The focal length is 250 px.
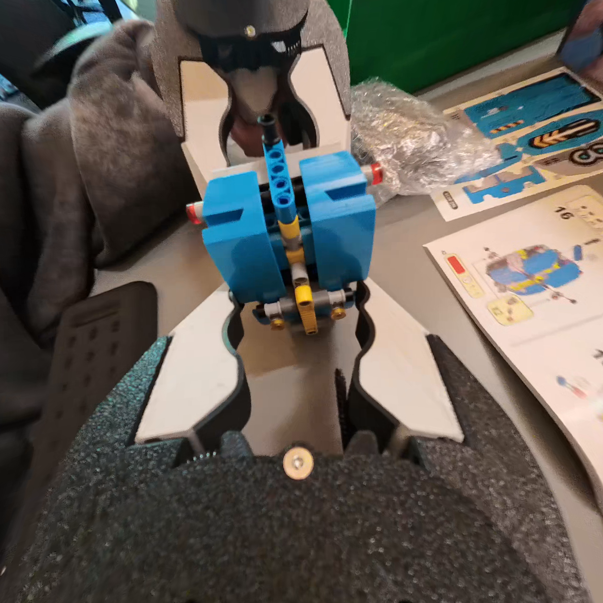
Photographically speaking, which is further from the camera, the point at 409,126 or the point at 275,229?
the point at 409,126

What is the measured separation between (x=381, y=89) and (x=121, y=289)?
312 millimetres

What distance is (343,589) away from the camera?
0.122 feet

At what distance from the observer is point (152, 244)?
0.940ft

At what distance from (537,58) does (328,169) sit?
350 millimetres

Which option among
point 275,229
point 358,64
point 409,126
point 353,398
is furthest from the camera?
point 358,64

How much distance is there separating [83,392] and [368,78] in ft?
1.263

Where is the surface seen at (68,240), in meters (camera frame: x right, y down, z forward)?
(-0.231, -0.061, 0.251)

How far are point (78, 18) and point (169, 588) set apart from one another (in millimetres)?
4477

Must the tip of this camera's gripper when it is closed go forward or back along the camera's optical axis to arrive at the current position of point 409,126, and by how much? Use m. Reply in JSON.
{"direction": "forward", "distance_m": 0.053}

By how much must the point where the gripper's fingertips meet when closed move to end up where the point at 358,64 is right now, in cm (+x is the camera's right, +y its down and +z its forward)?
(5.5, -21.0, 8.8)

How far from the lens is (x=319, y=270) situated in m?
0.111

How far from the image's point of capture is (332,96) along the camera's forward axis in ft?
0.471

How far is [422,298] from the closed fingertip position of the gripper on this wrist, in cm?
10.4

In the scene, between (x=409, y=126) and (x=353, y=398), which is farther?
(x=409, y=126)

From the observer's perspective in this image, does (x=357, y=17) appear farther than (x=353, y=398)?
Yes

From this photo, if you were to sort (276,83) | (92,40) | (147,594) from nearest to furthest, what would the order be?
(147,594)
(276,83)
(92,40)

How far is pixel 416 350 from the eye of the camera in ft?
0.274

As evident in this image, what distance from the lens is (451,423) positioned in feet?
0.205

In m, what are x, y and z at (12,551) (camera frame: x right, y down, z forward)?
(-0.194, 0.168, 0.170)

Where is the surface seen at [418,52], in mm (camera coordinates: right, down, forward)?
(114, -243, 247)

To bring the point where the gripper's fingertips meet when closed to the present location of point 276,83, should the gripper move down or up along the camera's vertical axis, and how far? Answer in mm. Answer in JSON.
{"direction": "up", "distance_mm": 126}

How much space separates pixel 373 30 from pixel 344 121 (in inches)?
6.11

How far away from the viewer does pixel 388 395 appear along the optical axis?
0.069m

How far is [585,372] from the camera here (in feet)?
0.466

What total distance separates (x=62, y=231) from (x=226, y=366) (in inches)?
11.17

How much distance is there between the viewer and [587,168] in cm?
20.3
